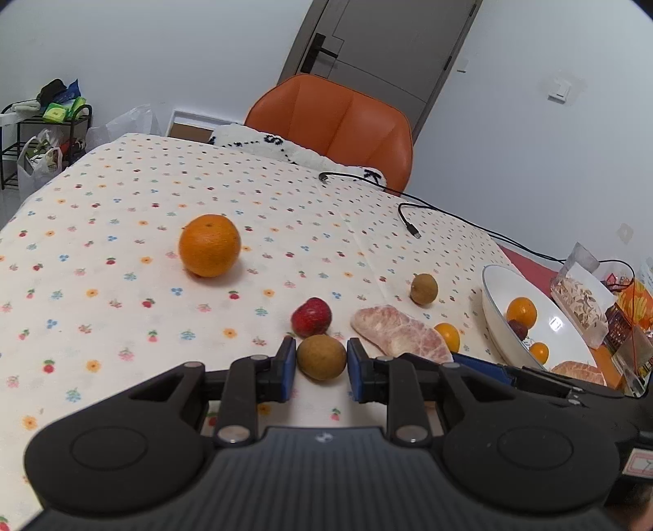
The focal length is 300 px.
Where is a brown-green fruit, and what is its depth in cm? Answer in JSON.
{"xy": [320, 354], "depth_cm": 15.0}
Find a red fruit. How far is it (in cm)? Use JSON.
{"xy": [311, 320], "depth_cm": 17.8}
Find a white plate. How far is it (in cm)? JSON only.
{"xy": [504, 284], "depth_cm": 33.1}
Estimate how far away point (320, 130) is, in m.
0.807
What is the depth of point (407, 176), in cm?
76.3
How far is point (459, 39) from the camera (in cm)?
127.3
